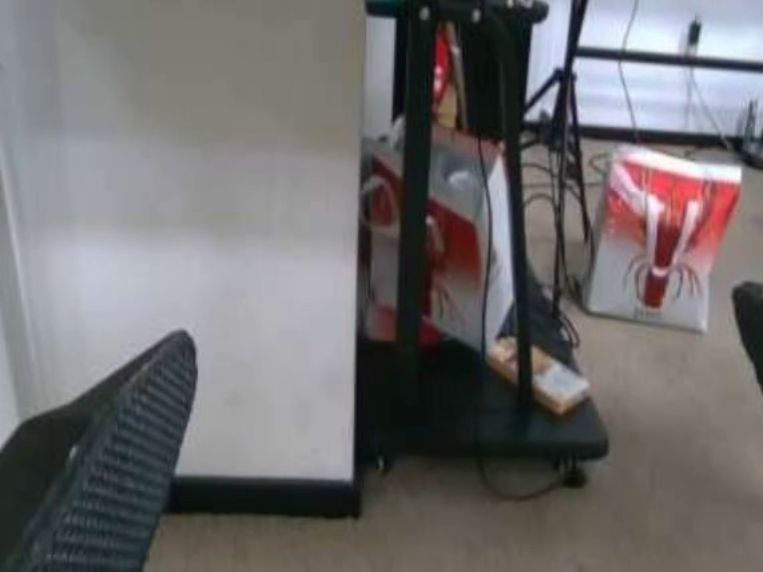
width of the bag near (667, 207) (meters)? 0.27 metres
